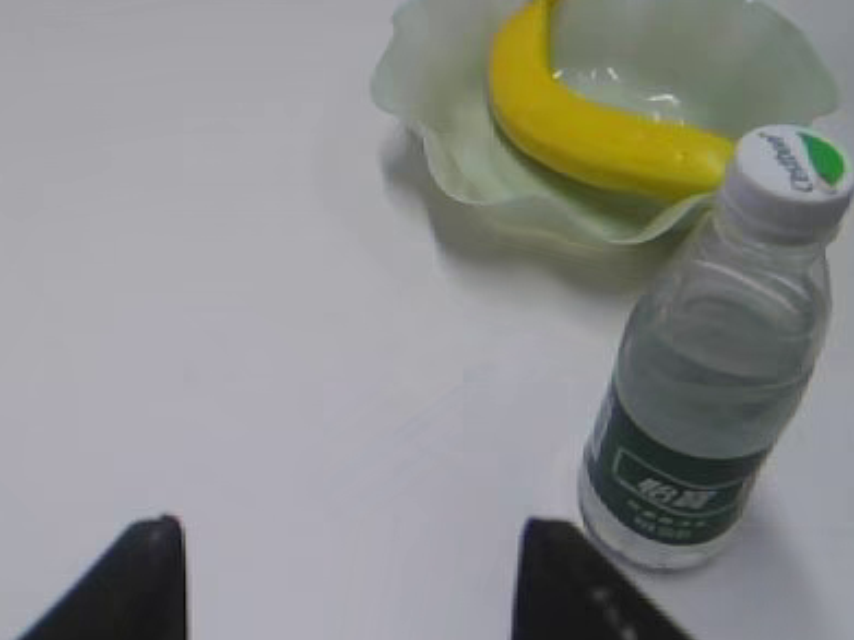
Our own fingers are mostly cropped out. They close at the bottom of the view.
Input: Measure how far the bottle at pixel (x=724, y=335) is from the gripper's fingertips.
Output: ~21.2cm
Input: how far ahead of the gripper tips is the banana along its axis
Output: ~38.0cm
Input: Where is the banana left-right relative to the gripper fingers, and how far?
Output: 12.5cm to the right
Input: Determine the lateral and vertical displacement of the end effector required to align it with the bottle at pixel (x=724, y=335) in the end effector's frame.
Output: 10.7cm to the right and 3.9cm down
